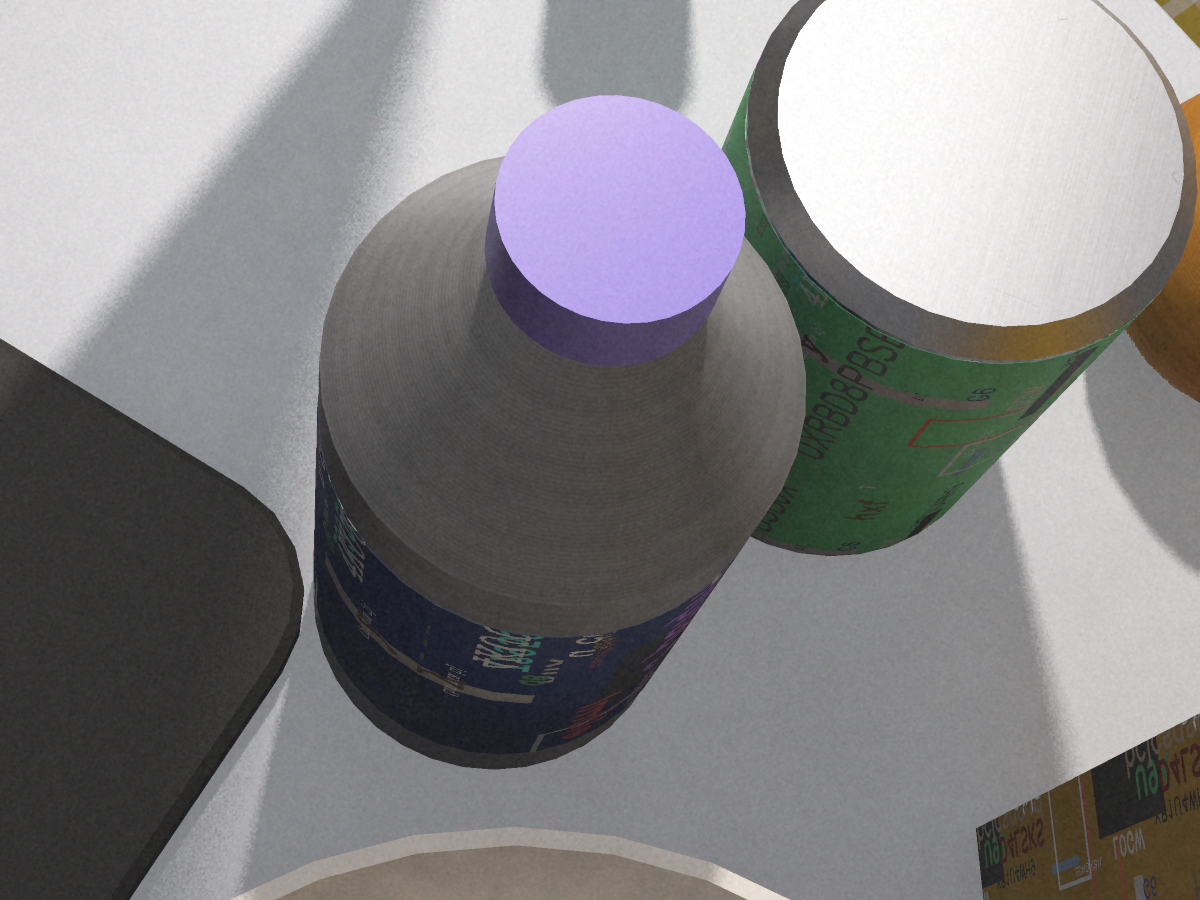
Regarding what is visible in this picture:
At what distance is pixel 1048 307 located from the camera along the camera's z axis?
301 millimetres

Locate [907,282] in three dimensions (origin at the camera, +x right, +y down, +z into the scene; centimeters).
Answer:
(4.7, -2.5, 29.9)

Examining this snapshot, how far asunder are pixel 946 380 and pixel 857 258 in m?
0.026

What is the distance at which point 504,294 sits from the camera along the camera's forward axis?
0.238 metres

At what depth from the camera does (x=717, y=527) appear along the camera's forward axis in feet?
0.886

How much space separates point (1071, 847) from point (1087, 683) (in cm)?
6.8

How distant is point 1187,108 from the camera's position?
39.4cm

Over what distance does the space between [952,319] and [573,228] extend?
0.088 m

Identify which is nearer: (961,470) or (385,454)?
(385,454)

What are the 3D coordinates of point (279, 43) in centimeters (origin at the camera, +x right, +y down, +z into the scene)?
(-6.9, -8.7, 42.3)

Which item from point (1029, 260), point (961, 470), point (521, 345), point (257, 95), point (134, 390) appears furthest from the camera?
point (257, 95)

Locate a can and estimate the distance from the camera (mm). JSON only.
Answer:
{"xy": [949, 235], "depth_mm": 303}

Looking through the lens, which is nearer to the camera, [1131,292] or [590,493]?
[590,493]

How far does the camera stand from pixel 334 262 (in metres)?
0.407

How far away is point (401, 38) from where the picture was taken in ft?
1.403

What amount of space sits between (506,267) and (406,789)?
6.54 inches

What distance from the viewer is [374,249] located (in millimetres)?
277

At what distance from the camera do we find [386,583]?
29.1 centimetres
